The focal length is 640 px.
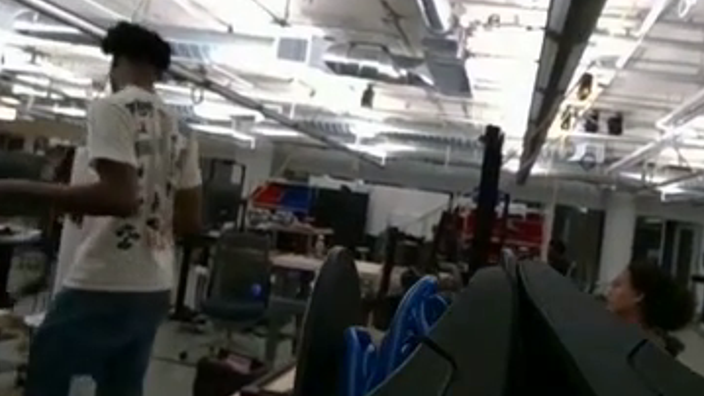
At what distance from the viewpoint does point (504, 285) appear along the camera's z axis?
91 millimetres

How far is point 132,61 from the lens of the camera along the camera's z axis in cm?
231.0

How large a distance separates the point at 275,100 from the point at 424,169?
1.463 metres

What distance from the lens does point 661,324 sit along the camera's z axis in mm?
2312

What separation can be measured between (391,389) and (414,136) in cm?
558.5

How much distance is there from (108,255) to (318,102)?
3.786 metres

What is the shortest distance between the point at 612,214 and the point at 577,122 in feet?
2.832

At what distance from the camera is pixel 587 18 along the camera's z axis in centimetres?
256.1

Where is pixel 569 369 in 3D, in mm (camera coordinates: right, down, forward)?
(25, 20, 70)

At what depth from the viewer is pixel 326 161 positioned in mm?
5775

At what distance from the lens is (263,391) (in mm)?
2324

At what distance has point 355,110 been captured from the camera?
222.54 inches

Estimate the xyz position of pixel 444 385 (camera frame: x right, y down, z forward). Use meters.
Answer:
(0.009, 0.019, 0.064)

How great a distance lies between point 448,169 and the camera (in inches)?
215.74

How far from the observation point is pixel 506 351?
7.1cm

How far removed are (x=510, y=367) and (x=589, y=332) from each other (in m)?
0.012

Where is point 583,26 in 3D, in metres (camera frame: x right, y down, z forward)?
(1.019, -0.757, 2.654)
